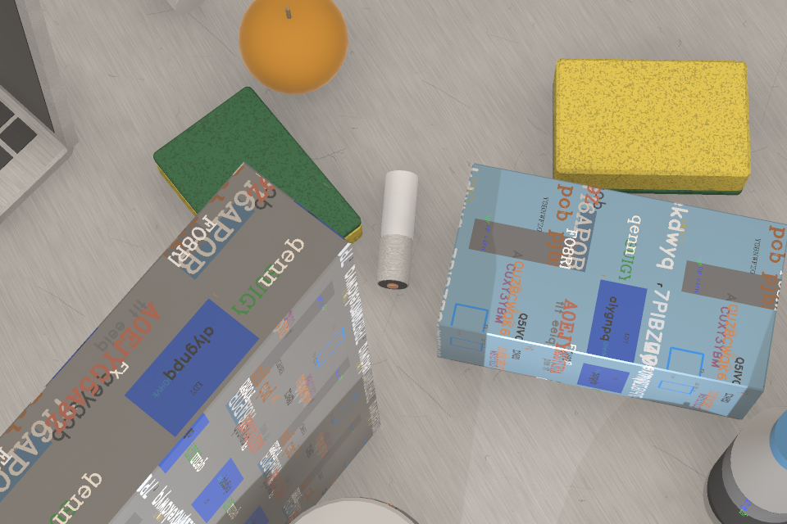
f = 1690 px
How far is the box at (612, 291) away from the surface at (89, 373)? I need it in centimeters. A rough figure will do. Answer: 34 centimetres
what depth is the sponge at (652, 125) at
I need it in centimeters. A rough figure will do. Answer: 94 centimetres
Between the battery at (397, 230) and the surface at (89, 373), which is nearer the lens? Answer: the surface at (89, 373)
